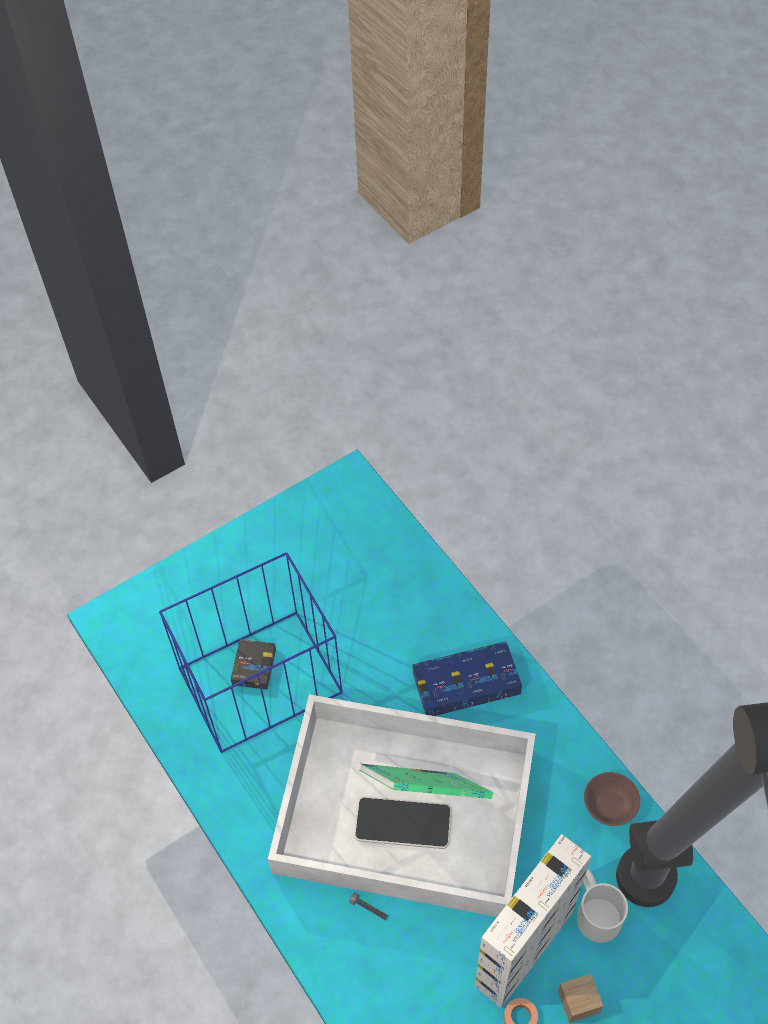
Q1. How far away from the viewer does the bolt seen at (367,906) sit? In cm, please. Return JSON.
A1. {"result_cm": 216}

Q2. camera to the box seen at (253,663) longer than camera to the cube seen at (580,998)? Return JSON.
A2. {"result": true}

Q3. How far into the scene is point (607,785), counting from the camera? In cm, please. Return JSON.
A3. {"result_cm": 226}

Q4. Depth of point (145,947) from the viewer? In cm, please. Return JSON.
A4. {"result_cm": 281}

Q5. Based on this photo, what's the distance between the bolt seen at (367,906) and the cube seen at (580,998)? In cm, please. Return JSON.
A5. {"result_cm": 37}

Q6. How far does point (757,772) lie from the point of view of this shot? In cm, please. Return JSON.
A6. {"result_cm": 139}

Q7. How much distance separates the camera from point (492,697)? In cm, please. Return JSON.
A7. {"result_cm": 235}

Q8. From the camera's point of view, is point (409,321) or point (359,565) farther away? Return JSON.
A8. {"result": "point (409,321)"}

